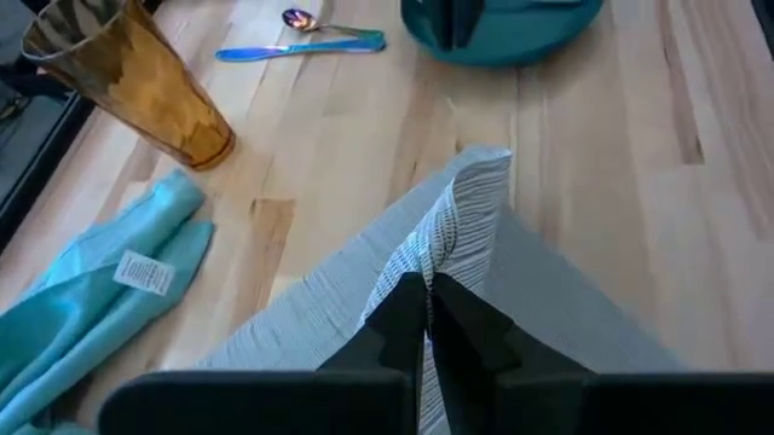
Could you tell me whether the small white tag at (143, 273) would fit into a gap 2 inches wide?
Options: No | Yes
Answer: Yes
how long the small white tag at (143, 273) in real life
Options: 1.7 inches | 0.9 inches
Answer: 1.7 inches
